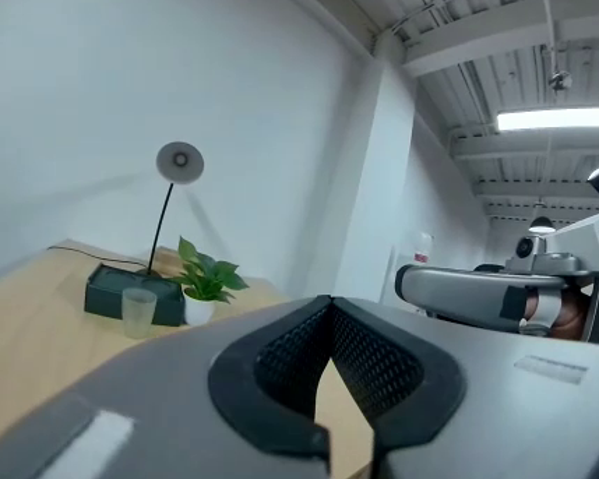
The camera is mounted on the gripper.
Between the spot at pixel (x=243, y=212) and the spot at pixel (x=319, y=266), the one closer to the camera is the spot at pixel (x=243, y=212).
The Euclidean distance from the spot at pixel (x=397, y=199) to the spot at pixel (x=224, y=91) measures 1351 millimetres.
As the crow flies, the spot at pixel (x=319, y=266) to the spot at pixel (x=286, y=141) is 795 millimetres.
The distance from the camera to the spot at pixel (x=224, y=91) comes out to 884 millimetres.
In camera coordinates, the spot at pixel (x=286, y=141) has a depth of 1144 millimetres.
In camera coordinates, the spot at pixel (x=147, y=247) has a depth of 873 millimetres.
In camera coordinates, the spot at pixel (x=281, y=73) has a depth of 1009 millimetres.
